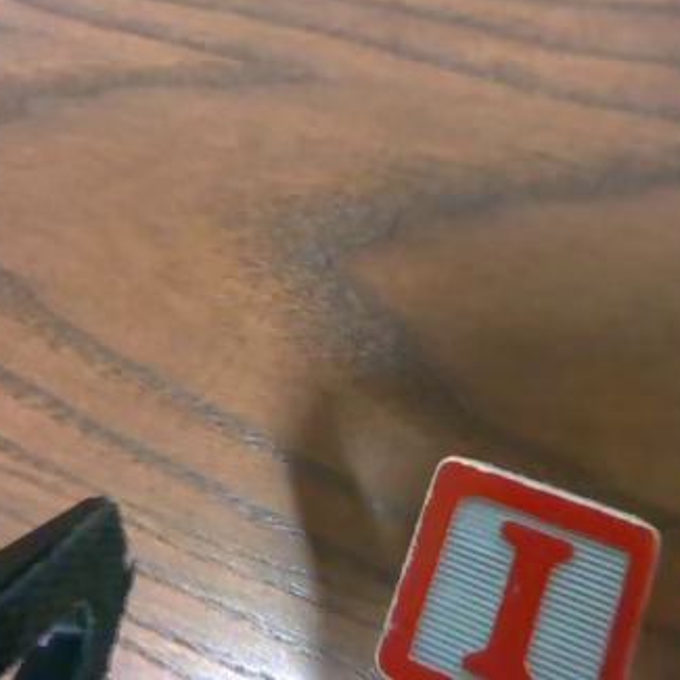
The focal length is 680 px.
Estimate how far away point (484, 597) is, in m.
0.085
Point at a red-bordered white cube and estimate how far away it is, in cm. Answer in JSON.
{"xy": [519, 599], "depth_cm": 8.5}
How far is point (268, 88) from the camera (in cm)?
15.3
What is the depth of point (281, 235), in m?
0.142
